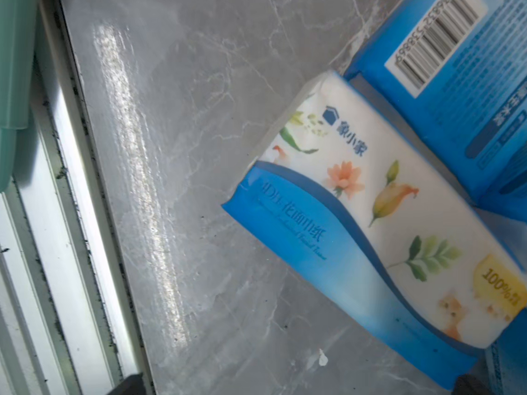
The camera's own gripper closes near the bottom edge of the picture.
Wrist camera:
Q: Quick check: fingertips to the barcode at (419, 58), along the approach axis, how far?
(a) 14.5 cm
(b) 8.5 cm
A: b
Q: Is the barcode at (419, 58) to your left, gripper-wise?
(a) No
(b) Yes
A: a
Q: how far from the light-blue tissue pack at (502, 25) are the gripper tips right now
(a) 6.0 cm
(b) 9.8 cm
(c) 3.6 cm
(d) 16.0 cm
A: d
